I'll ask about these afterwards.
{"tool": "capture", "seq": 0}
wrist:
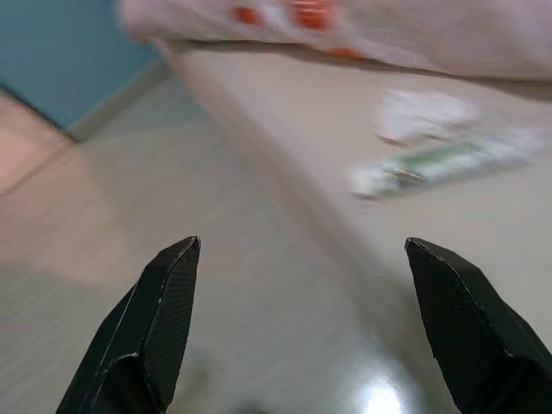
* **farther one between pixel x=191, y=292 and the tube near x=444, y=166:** The tube near x=444, y=166
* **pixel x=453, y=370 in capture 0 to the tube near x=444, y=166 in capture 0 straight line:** 0.245 metres
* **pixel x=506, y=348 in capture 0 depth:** 0.066 metres
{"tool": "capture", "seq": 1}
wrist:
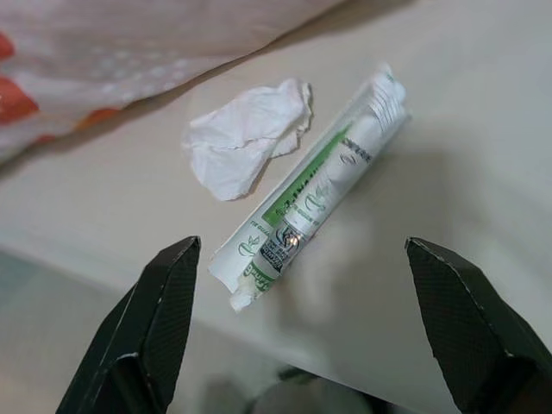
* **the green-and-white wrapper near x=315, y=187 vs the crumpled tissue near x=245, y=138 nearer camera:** The green-and-white wrapper
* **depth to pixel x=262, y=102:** 0.204 metres
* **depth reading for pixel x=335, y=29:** 0.200 metres
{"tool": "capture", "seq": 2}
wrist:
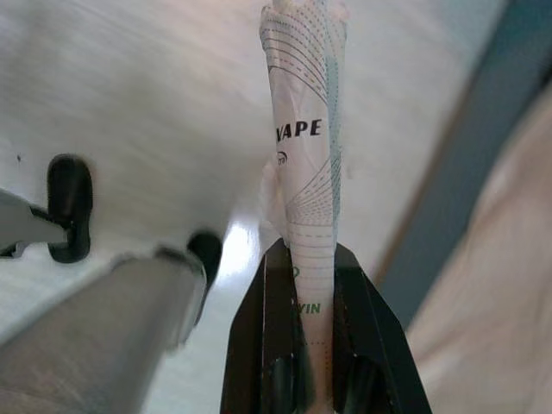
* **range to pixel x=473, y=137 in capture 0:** 0.295 metres
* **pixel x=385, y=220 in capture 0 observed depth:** 0.295 metres
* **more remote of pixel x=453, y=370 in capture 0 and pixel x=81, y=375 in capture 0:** Pixel x=453, y=370 in capture 0
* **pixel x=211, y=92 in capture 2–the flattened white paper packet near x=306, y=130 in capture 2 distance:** 0.610 metres
